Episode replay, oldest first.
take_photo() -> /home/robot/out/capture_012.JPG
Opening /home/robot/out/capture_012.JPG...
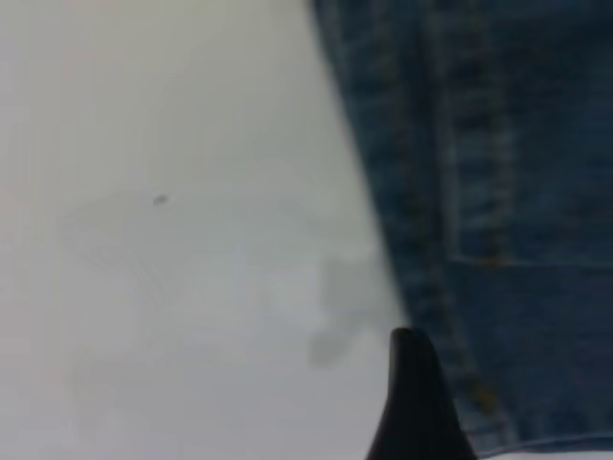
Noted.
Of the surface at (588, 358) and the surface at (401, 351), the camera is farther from the surface at (588, 358).
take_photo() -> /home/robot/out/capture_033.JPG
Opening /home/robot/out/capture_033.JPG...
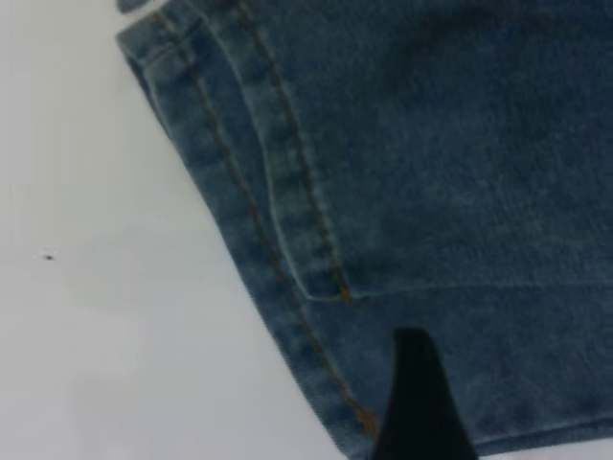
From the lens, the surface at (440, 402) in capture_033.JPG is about 0.096 m away.
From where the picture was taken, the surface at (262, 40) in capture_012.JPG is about 0.196 m away.
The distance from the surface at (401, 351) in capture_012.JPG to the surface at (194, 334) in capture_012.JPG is 0.116 m.
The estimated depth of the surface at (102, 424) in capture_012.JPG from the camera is 0.224 m.
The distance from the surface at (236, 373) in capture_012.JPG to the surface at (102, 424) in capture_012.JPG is 0.061 m.
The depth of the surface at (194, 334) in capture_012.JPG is 0.212 m.
